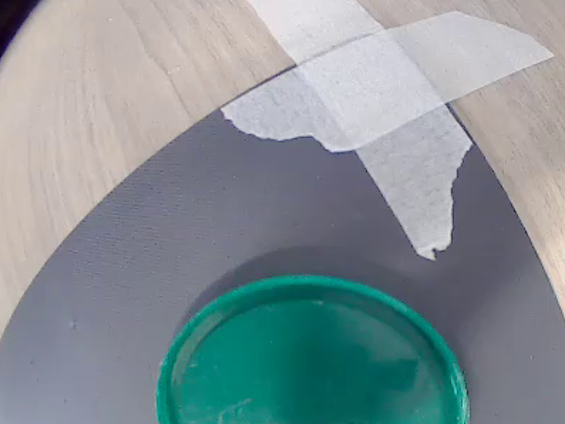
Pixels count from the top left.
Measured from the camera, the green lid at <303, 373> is 9.5 centimetres away.
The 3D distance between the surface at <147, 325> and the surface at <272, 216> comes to 4.6 centimetres.
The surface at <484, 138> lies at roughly 10.2 centimetres from the camera.
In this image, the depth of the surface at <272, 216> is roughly 10.2 centimetres.
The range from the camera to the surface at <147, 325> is 10.0 centimetres.
